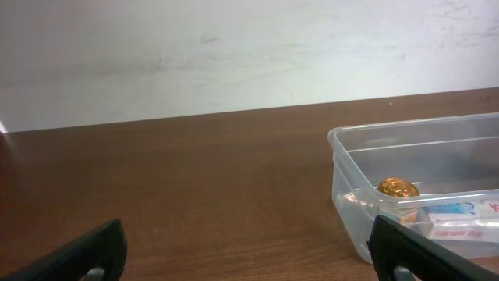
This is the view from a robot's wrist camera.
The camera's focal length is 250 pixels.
<question>Does the container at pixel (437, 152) lie closer than 800 millimetres to the tips of the claw?</question>
<answer>yes</answer>
